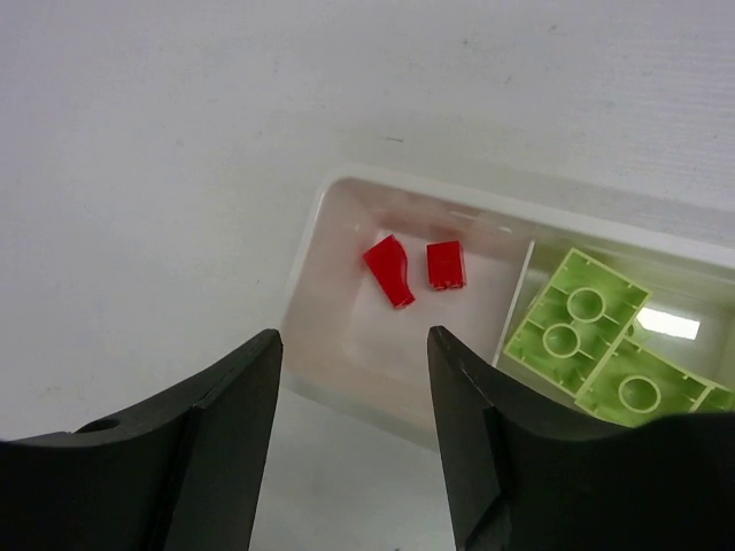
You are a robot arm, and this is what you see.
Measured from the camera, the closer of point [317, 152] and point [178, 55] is point [317, 152].
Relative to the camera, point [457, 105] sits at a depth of 24.4 cm.
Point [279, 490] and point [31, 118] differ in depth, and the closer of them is point [279, 490].
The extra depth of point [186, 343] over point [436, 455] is 5.6 cm.
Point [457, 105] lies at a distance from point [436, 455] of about 18.3 cm.
